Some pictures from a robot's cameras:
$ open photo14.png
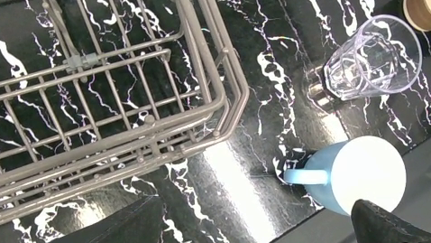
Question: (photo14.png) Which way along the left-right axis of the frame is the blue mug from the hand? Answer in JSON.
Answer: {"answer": "right"}

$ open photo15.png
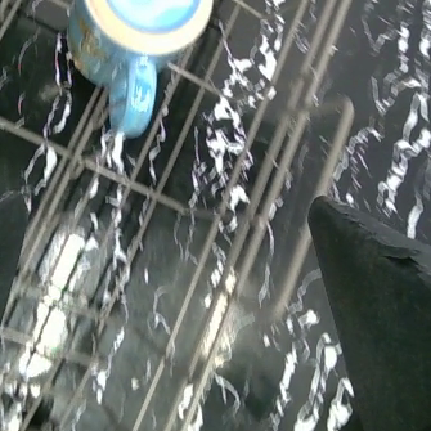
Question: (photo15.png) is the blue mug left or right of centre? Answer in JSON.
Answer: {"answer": "left"}

